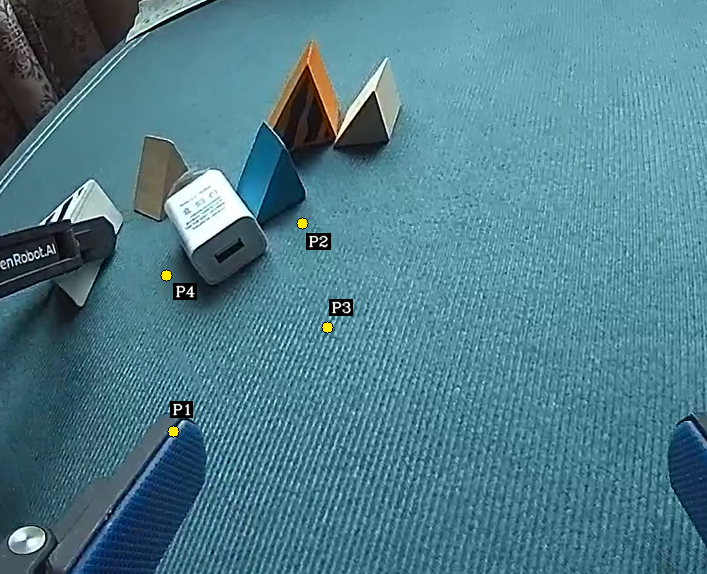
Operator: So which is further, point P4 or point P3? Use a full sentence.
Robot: For point P4 versus point P3, the deeper object is point P4.
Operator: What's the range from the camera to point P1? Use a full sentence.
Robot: Measured from the camera, point P1 is 0.106m away.
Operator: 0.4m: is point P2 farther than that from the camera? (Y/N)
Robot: N.
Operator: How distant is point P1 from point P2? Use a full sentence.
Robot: Measured in 3D, the distance from point P2 to point P1 is 0.135m.
